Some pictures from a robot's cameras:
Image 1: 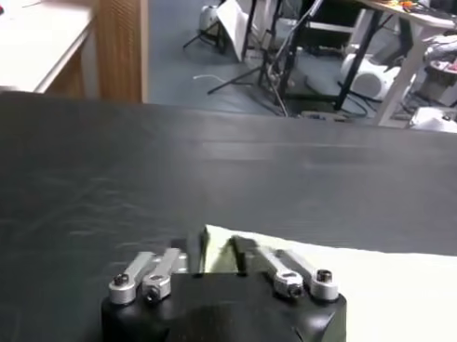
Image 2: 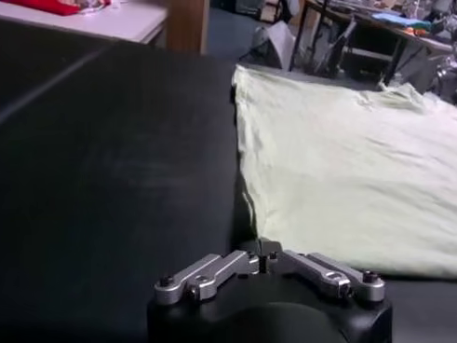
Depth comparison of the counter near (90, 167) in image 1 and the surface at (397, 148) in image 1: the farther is the surface at (397, 148) in image 1.
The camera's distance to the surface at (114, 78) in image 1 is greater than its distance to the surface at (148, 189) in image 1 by 61.5 cm.
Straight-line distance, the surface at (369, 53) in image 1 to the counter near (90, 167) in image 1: 328.8 cm.
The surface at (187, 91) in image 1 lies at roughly 224.9 cm from the camera.
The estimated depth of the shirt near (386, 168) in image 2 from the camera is 37.5 cm.
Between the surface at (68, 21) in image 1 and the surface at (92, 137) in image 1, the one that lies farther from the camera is the surface at (68, 21) in image 1.
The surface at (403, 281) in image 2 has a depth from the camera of 24.0 cm.
